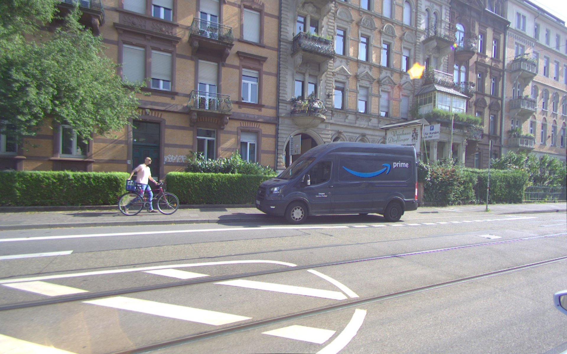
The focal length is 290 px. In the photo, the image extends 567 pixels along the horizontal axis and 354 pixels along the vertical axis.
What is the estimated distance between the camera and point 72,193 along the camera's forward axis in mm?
9532

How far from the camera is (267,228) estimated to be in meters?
7.90

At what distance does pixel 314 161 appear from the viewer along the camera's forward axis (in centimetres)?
929

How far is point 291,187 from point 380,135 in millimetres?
15753

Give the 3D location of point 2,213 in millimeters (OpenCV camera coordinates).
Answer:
(-8279, 975, 8502)

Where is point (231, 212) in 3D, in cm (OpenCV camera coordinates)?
(-194, 115, 1029)

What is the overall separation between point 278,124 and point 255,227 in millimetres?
11299

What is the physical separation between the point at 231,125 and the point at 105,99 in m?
7.44

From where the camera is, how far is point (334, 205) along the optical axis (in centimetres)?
965

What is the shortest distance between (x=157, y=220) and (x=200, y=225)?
1.37 metres

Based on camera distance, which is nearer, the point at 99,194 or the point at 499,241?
the point at 499,241

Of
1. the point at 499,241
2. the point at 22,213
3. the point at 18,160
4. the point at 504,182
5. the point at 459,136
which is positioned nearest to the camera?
the point at 499,241

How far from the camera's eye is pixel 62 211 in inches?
362

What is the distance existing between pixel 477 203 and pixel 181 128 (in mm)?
18139

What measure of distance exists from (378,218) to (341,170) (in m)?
2.57

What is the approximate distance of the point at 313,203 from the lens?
9246 millimetres

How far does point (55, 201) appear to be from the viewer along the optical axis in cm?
944

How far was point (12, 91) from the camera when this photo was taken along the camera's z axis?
26.9 feet

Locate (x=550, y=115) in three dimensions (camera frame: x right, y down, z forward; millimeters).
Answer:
(31960, -7367, 35145)

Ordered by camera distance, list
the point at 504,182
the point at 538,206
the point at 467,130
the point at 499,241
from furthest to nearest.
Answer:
the point at 467,130
the point at 504,182
the point at 538,206
the point at 499,241

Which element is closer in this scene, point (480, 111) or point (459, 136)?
point (459, 136)

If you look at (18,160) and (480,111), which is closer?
(18,160)

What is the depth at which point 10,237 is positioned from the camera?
20.2ft
